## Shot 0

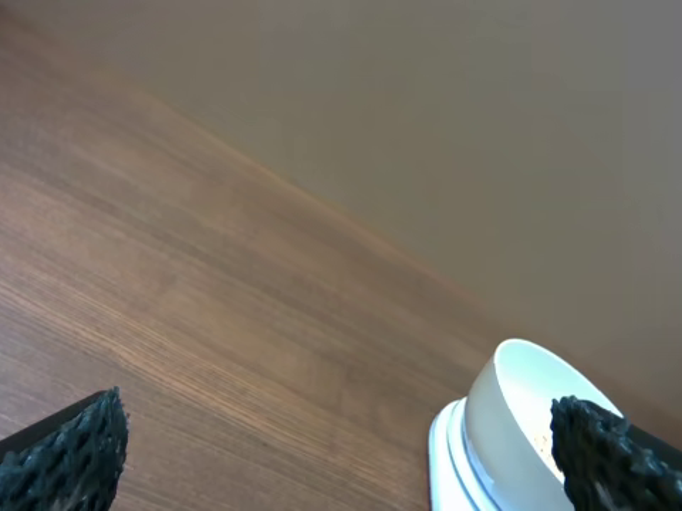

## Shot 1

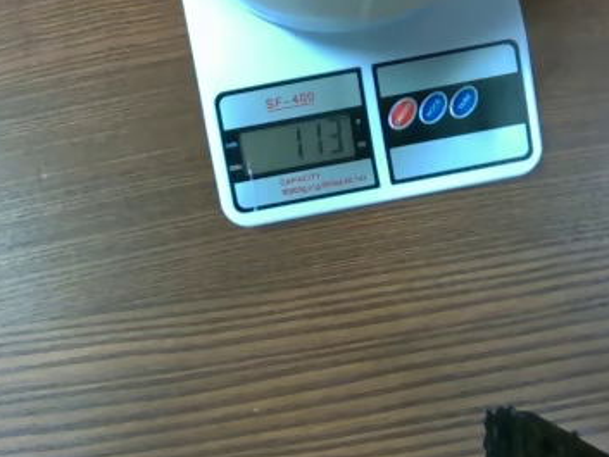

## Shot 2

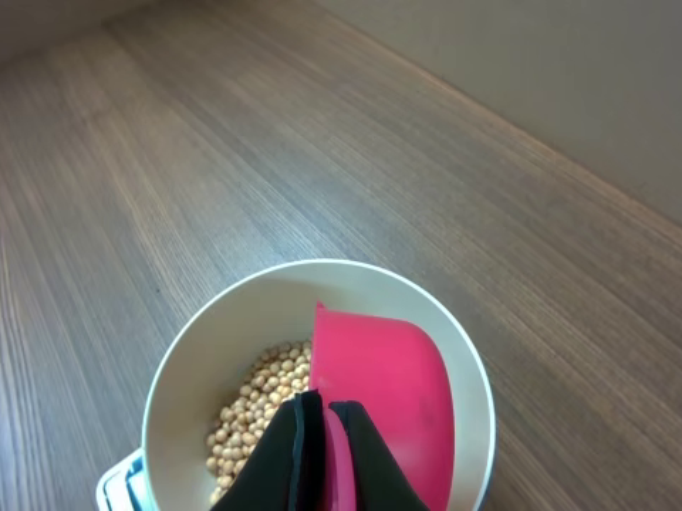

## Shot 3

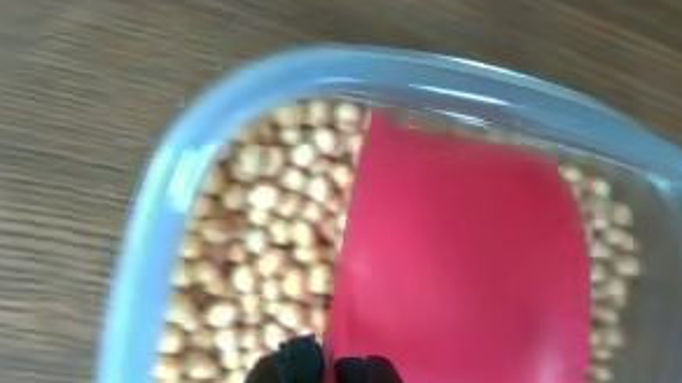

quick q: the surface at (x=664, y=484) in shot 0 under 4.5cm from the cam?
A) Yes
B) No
B) No
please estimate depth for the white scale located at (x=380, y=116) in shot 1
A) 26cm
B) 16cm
A) 26cm
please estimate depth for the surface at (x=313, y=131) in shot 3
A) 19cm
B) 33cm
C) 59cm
A) 19cm
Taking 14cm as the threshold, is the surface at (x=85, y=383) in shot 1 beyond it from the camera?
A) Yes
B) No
A) Yes
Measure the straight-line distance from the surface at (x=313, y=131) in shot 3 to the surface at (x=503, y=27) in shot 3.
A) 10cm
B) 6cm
A) 10cm
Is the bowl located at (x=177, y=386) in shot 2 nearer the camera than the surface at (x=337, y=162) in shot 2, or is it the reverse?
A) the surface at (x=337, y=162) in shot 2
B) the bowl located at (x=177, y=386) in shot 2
B) the bowl located at (x=177, y=386) in shot 2
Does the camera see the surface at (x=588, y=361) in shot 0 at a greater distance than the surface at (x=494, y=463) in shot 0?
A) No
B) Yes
B) Yes
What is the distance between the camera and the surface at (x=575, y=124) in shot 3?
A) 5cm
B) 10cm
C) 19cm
C) 19cm
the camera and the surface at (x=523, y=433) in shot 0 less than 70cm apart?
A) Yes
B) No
A) Yes
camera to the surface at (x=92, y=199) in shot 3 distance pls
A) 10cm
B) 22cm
B) 22cm
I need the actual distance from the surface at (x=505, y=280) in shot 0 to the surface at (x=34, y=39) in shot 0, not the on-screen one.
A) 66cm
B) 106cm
A) 66cm
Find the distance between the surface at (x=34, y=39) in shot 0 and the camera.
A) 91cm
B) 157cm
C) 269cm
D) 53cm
D) 53cm
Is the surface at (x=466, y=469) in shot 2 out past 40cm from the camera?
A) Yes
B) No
B) No
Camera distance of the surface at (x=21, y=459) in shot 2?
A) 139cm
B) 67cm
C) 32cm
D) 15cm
C) 32cm
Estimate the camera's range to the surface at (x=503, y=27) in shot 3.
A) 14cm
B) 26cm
B) 26cm
